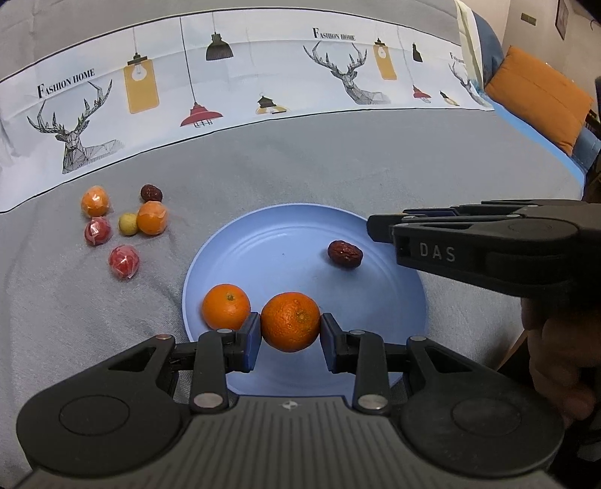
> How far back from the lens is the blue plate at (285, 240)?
28.0 cm from the camera.
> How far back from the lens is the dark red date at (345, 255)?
25.7 cm from the camera.
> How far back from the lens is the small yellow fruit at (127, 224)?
27.2 cm from the camera.
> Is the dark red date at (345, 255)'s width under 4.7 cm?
yes
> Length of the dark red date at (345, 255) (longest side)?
3.5 cm, roughly.
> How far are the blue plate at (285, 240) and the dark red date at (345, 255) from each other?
I'd say 6.2 cm.
